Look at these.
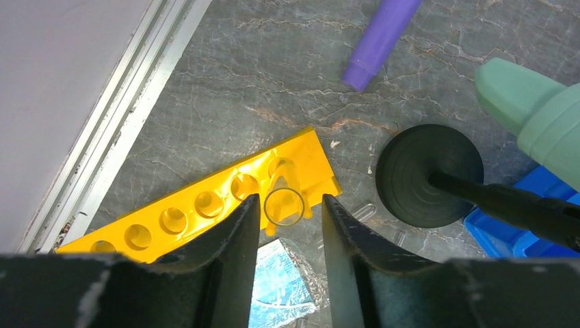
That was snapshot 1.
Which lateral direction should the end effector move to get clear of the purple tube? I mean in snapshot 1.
Left
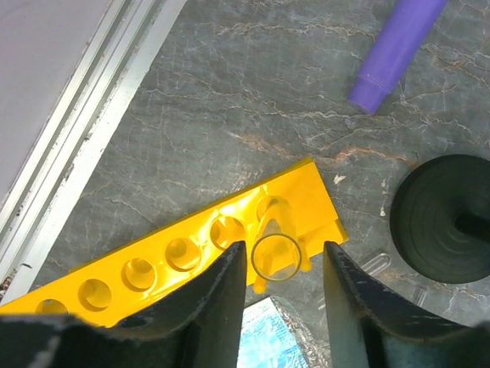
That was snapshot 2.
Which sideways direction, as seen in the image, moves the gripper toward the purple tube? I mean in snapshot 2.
Right
